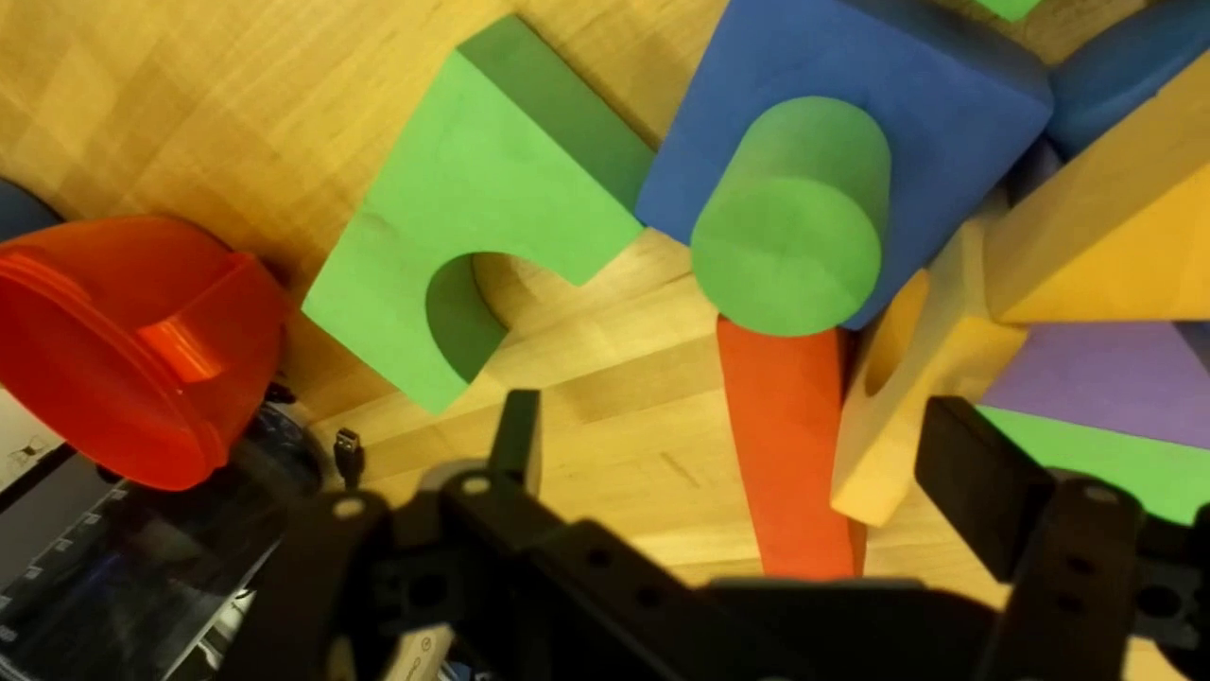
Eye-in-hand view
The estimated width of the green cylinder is 3.6 centimetres.
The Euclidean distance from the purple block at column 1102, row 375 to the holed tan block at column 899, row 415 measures 6.3 centimetres.
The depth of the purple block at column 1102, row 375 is 18.4 centimetres.
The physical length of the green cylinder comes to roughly 5.6 centimetres.
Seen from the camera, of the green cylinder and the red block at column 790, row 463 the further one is the red block.
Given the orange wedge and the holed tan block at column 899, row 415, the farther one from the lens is the holed tan block.
